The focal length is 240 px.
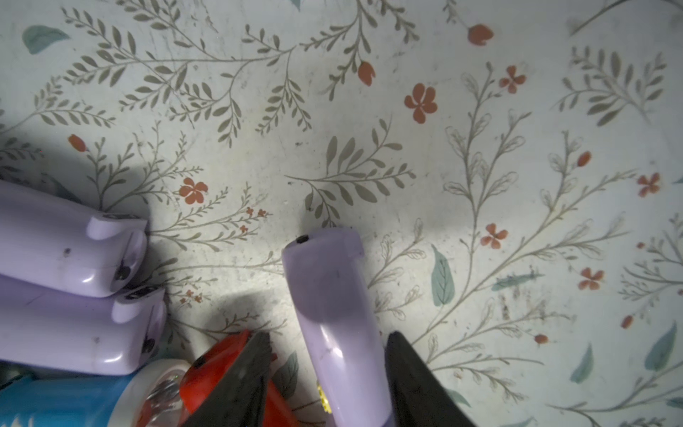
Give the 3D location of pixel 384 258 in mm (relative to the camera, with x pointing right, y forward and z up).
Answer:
(30, 137, -26)

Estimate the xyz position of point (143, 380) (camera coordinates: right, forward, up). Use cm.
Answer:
(-9.2, 11.7, -7.9)

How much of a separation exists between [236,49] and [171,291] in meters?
0.129

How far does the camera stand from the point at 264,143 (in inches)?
4.99

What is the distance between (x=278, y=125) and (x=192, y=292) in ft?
0.336

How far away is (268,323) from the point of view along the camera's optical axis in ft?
0.469

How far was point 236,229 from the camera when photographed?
0.134 meters

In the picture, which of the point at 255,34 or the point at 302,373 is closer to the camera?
the point at 255,34

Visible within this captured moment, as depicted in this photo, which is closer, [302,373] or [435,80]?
[435,80]

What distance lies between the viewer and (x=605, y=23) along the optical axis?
0.383 ft

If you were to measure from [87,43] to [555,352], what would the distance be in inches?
11.99

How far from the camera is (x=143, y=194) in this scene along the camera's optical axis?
131 mm

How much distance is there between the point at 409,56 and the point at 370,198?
69 mm

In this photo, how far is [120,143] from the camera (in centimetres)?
12.7

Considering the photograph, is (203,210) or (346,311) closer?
(346,311)

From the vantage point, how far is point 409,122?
0.125 m

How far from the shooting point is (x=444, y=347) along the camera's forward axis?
0.477 ft
